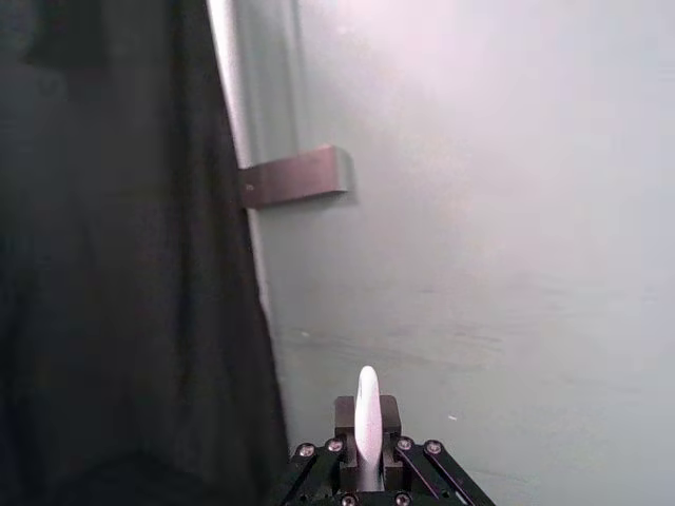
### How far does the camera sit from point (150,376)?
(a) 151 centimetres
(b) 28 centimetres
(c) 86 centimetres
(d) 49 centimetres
(c)

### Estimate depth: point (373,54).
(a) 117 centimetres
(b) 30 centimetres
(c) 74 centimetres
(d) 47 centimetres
(c)

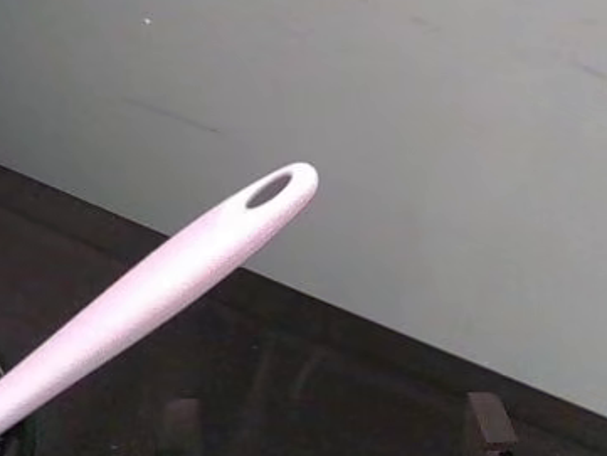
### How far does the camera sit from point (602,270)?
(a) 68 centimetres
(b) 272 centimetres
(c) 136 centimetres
(a)

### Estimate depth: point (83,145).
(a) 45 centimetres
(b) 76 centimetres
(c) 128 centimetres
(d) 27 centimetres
(b)

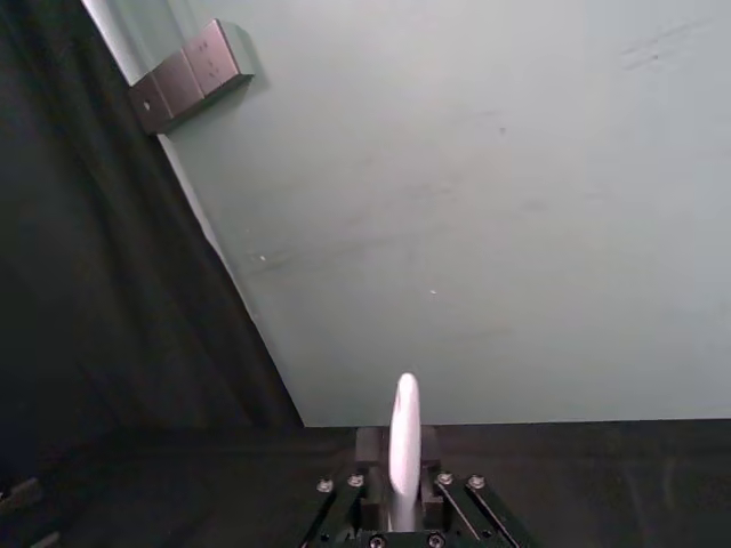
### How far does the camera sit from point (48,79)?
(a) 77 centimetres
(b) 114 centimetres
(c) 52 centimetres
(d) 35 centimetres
(a)

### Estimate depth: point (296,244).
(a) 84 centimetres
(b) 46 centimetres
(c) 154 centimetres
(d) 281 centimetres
(a)

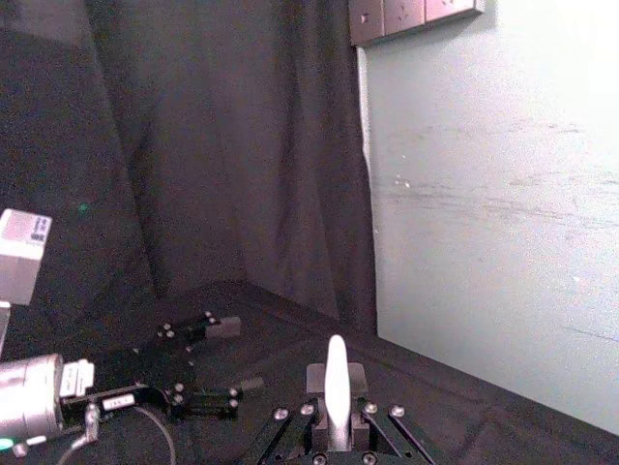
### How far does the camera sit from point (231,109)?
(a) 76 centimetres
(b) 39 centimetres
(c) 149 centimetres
(a)

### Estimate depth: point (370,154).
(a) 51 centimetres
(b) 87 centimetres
(b)

